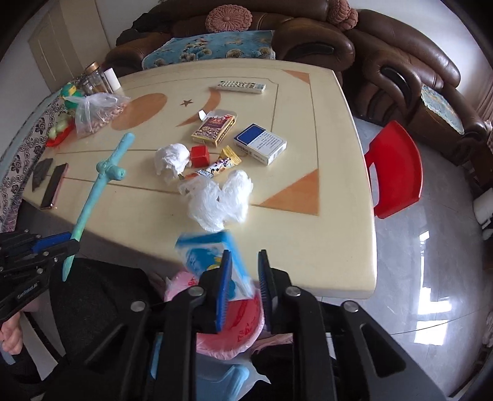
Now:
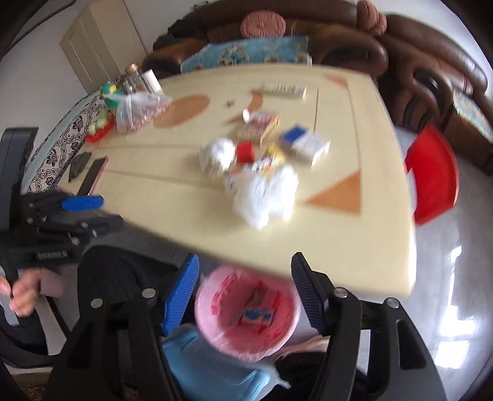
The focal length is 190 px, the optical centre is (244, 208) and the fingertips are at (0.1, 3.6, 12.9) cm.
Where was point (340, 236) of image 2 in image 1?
[298, 237]
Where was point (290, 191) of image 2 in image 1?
[244, 195]
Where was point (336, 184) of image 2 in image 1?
[293, 185]
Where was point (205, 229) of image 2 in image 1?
[161, 236]
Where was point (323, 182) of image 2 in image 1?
[280, 183]
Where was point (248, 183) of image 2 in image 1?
[202, 189]
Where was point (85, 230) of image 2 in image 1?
[47, 258]
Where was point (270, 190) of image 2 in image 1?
[224, 195]
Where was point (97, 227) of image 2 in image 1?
[58, 254]
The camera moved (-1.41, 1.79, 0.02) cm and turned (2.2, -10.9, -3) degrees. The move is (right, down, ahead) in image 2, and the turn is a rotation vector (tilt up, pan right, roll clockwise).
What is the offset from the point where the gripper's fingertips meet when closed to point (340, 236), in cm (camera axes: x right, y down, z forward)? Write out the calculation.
Same point in image 1: (298, 237)
Lens distortion: too large to triangulate
Depth ≈ 26.4 cm
Right of the camera ≈ 14.9 cm
Down from the camera ≈ 4.3 cm
From the fingertips = (right, down, depth) - fingertips = (14.9, 4.3, 26.4) - (0.1, 3.6, 12.9) = (14.8, 0.7, 13.5) cm
Would closing now pinch that exact spot? no
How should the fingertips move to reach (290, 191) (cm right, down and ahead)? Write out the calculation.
Same point in image 1: (244, 195)
Lens distortion: small
Corrected for the turn = (244, 195) rotated by (-2.2, 10.9, 3) degrees = (281, 203)
Disparity in y = 203 - 191 = 12 px
Pixels from centre = 203 - 208 = -5 px
Depth = (focal length · move down - pixels from centre · move ahead) / disparity = (190 · 1.79 - (-5) · 0.02) / 12 = (340.1 - (-0.1)) / 12 = 340.2 / 12 = 28.3 cm
Right of the camera ≈ 7.1 cm
Down from the camera ≈ -2.6 cm
From the fingertips = (right, down, depth) - fingertips = (7.1, -2.6, 28.3) - (0.1, 3.6, 12.9) = (7.0, -6.2, 15.4) cm
Would closing now pinch that exact spot? no
